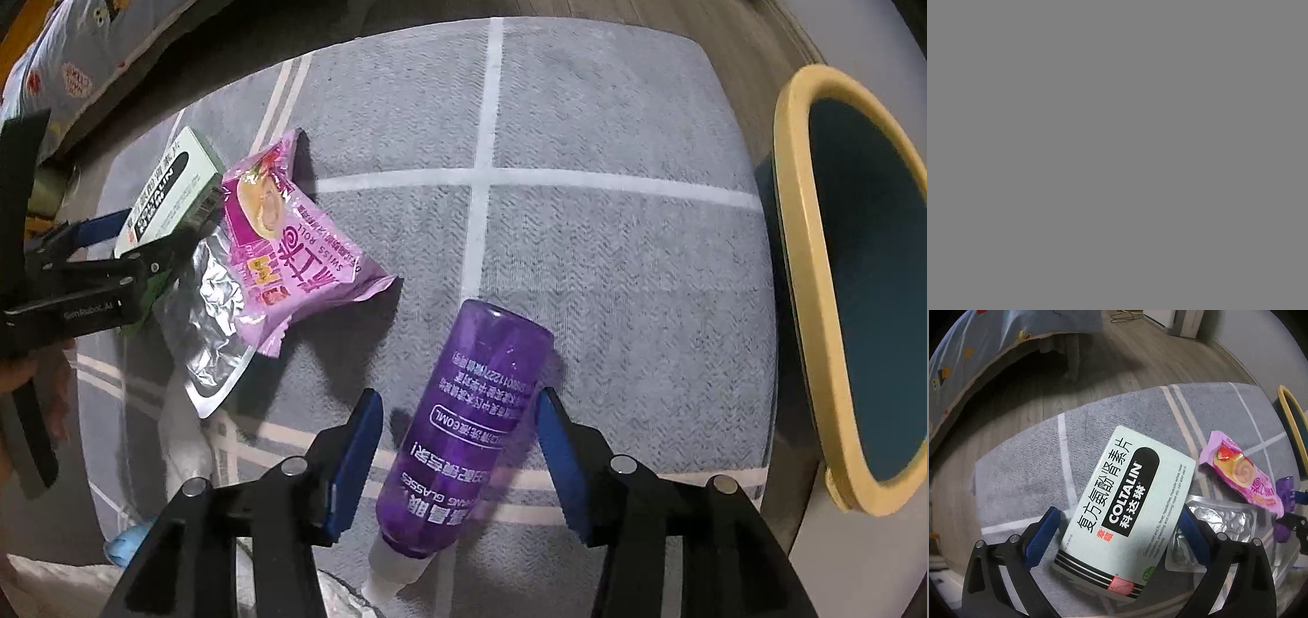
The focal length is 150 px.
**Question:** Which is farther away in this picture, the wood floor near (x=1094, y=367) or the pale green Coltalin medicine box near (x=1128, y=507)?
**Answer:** wood floor

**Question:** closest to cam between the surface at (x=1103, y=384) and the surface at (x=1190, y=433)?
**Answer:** surface at (x=1190, y=433)

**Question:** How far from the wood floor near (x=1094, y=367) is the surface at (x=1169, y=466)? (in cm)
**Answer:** 53.8

